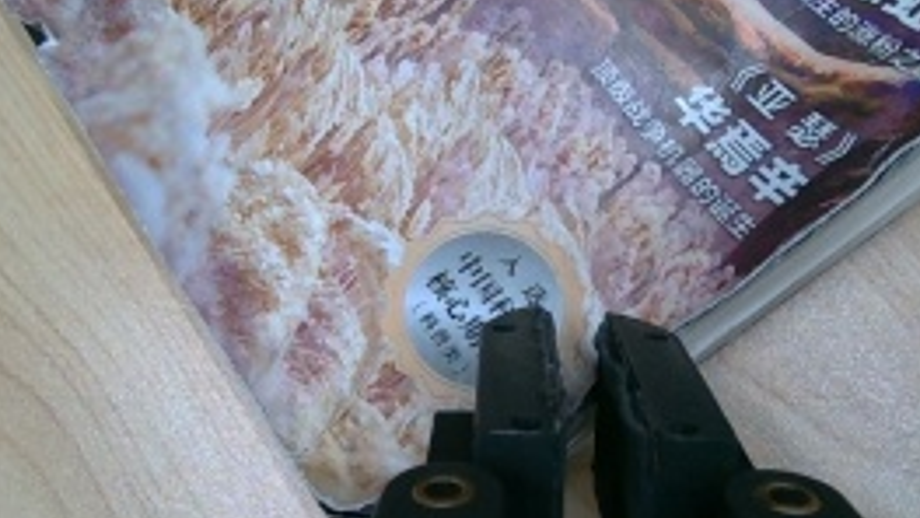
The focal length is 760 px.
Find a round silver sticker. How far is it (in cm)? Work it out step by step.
Pixel: (480, 274)
Endpoints: (415, 344), (538, 257)
Size in pixels = √((538 - 415)² + (344 - 257)²) = 151 px
True size ≈ 2.4 cm
Distance = focal length · true size / size in pixels = 760 · 2.4 / 151 = 12.1 cm
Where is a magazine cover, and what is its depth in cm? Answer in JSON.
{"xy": [435, 131], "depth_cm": 12.2}
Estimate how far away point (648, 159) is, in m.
0.118
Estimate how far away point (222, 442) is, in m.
0.123
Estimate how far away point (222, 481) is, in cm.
12.2
